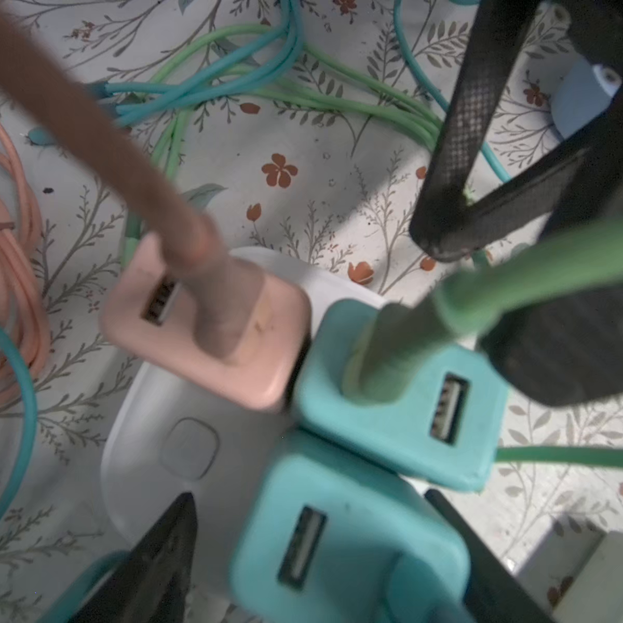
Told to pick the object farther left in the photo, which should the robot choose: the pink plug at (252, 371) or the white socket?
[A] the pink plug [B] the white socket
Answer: [B] the white socket
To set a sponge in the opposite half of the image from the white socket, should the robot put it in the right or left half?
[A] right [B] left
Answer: [A] right
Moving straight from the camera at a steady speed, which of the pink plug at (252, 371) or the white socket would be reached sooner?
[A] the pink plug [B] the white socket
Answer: [A] the pink plug
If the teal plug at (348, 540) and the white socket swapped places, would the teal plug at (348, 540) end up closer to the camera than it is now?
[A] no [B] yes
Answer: [A] no
